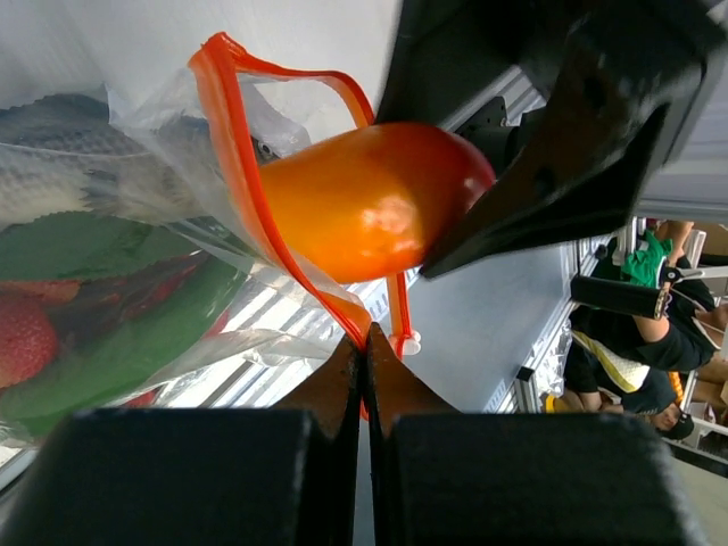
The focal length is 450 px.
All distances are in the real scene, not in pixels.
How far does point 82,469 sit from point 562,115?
0.123 meters

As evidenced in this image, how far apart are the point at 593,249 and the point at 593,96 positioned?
42.73 inches

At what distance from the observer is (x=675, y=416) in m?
3.107

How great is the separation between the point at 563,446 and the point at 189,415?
0.028 meters

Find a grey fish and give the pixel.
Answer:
[68,171]

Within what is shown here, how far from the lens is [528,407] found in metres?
0.863

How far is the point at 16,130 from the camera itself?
0.233 metres

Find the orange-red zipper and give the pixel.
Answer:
(234, 148)

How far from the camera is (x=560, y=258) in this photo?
895mm

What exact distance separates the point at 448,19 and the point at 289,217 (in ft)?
0.287

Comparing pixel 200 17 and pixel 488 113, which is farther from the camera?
pixel 488 113

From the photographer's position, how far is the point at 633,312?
898mm

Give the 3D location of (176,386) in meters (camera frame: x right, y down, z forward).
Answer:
(-0.138, 0.085, 0.321)

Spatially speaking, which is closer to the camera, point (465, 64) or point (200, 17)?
point (465, 64)

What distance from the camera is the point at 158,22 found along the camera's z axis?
0.908 feet

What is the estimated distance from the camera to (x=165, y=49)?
0.927 ft

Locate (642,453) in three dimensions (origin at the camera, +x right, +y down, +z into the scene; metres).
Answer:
(0.020, 0.013, 0.031)

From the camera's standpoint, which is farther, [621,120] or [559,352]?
[559,352]

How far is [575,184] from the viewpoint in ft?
0.393
